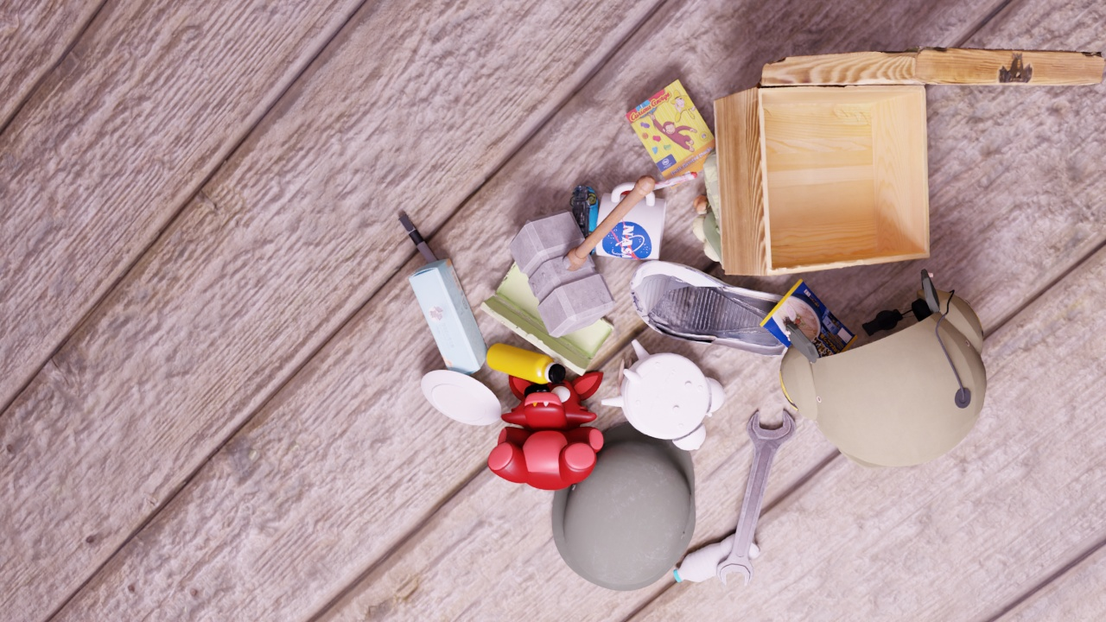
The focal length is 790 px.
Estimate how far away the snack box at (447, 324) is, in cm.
122.1
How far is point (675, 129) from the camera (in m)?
1.13
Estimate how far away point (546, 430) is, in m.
1.12
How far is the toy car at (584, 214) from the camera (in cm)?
119.1
